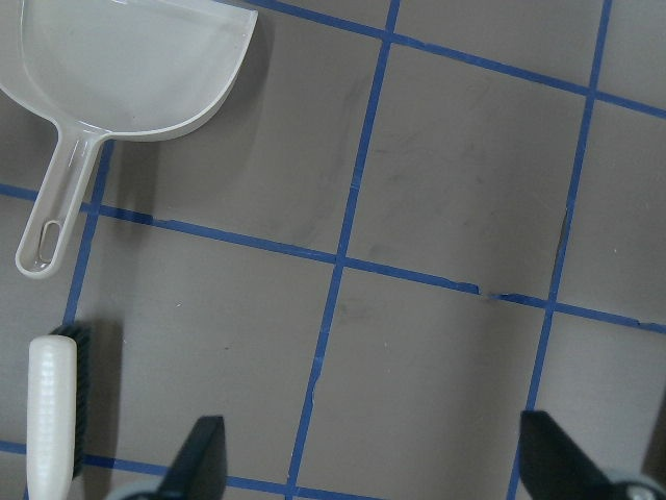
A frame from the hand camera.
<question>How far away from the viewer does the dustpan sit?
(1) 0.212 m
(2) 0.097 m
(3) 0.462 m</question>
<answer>(3) 0.462 m</answer>
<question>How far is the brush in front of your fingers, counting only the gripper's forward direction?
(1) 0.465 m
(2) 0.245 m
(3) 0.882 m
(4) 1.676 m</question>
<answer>(2) 0.245 m</answer>
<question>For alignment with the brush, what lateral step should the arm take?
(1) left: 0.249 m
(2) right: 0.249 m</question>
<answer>(1) left: 0.249 m</answer>
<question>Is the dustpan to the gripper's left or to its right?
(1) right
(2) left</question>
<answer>(2) left</answer>
